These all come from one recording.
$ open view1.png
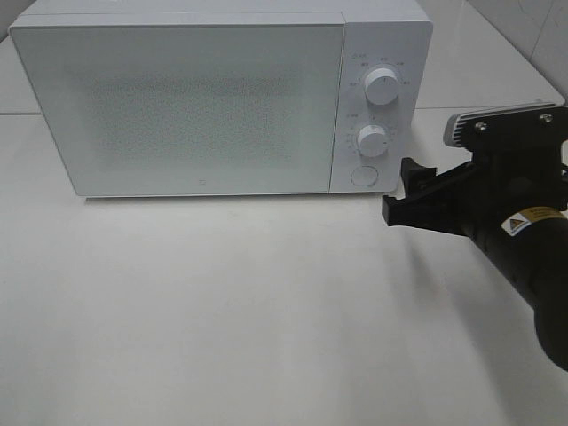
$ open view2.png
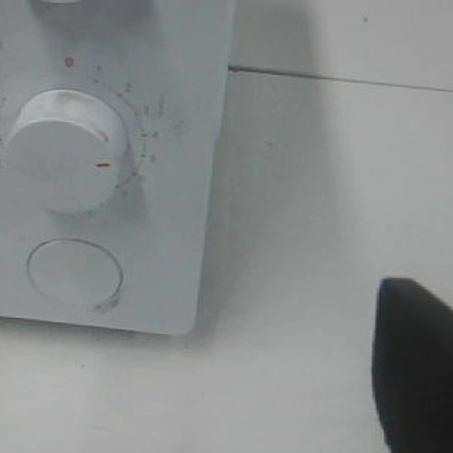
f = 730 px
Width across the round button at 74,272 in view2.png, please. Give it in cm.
3.6 cm
